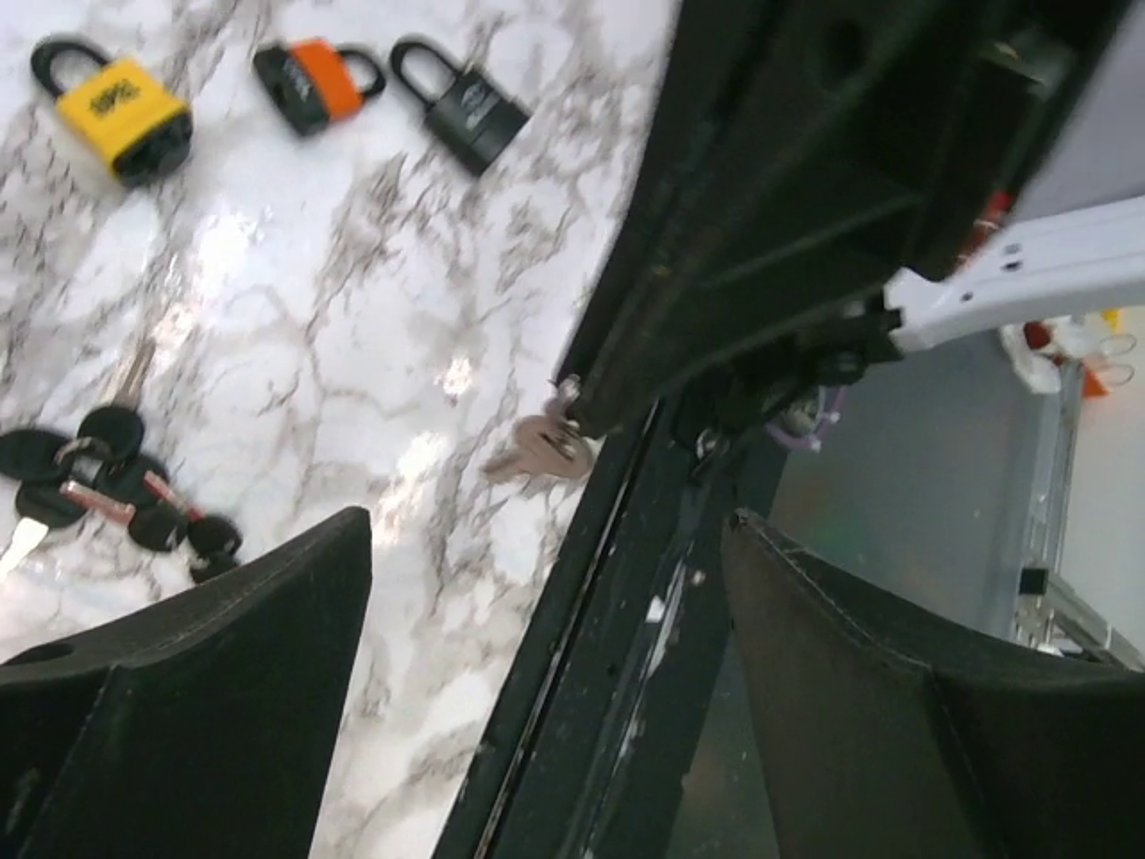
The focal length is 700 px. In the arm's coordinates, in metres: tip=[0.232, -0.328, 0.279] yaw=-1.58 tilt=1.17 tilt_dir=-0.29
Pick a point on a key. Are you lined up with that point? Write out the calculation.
Key: pixel (546, 446)
Spot straight below the gripper: (292, 562)
Gap right in the picture: about 0.001 m
Gap up in the picture: about 0.018 m
Picture right, in the arm's axes = (cos(yaw), sin(yaw)) = (cos(-1.58), sin(-1.58)) = (-0.009, -1.000)
Picture up, in the arm's axes = (-sin(yaw), cos(yaw)) = (1.000, -0.009)
Move = gap right * picture right + gap up * picture up = 0.001 * (-0.009, -1.000) + 0.018 * (1.000, -0.009) = (0.018, -0.001) m
New position = tip + move = (0.232, -0.328) + (0.018, -0.001) = (0.250, -0.329) m
Length of the move = sqrt(0.018^2 + (-0.001)^2) = 0.018 m
Lined up (within 0.02 m)? 0.018 < 0.02, so yes
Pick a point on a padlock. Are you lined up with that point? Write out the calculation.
Padlock: pixel (120, 108)
Spot straight below the gripper: (292, 562)
Gap right in the picture: about -0.101 m
Gap up in the picture: about 0.206 m
Picture right, in the arm's axes = (cos(yaw), sin(yaw)) = (cos(-1.58), sin(-1.58)) = (-0.009, -1.000)
Picture up, in the arm's axes = (-sin(yaw), cos(yaw)) = (1.000, -0.009)
Move = gap right * picture right + gap up * picture up = -0.101 * (-0.009, -1.000) + 0.206 * (1.000, -0.009) = (0.207, 0.099) m
New position = tip + move = (0.232, -0.328) + (0.207, 0.099) = (0.439, -0.229) m
Length of the move = sqrt(0.207^2 + 0.099^2) = 0.229 m
Lined up (within 0.02 m)? 0.229 >= 0.02, so no
